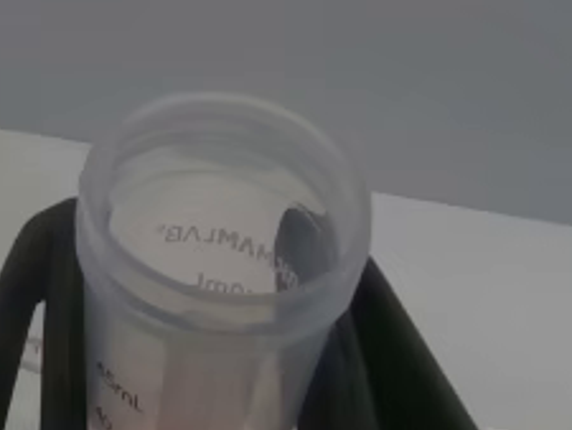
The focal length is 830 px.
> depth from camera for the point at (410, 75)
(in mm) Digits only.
340
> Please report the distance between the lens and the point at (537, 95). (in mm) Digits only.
345
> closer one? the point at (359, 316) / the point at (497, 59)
point at (359, 316)
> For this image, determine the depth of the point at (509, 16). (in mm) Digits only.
325
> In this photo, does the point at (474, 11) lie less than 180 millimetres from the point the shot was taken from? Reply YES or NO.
NO
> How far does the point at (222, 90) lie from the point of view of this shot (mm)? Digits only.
346
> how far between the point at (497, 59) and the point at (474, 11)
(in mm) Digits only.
23
